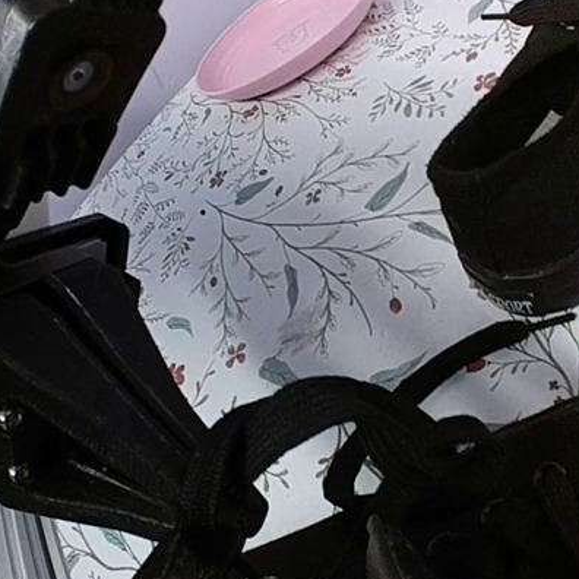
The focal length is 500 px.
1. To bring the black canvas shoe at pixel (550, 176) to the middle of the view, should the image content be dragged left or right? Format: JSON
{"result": "left"}
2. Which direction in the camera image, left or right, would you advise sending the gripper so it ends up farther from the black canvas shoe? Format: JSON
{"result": "left"}
